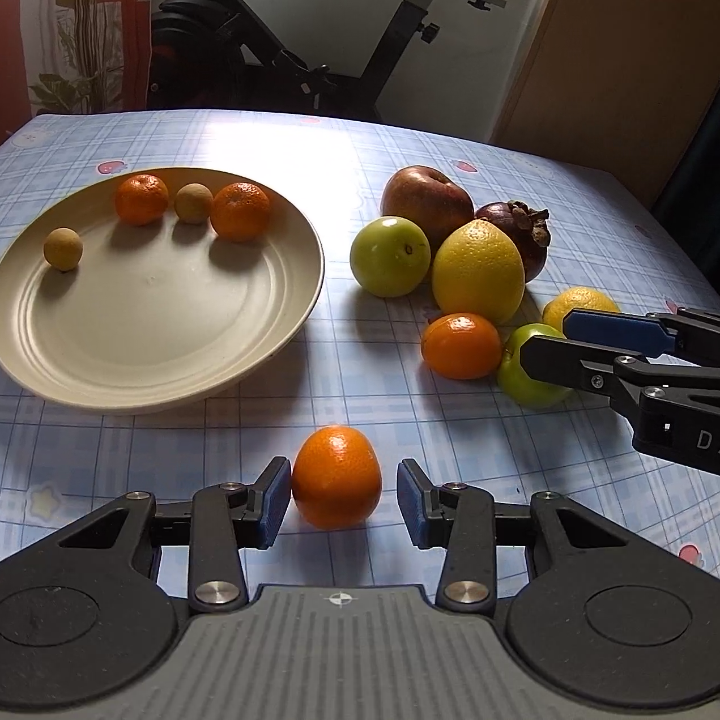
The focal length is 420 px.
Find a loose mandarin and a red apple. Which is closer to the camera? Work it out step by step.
Loose mandarin: pixel (336, 477), depth ≈ 13.8 cm
Red apple: pixel (427, 195), depth ≈ 24.0 cm
Compare the depths: 13.8 < 24.0
Closer: loose mandarin
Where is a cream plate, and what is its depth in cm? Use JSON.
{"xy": [66, 375], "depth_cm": 17.3}
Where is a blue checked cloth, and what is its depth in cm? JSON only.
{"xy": [404, 152], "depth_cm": 39.6}
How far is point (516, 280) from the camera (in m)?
0.222
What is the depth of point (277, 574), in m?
0.152
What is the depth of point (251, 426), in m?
0.189
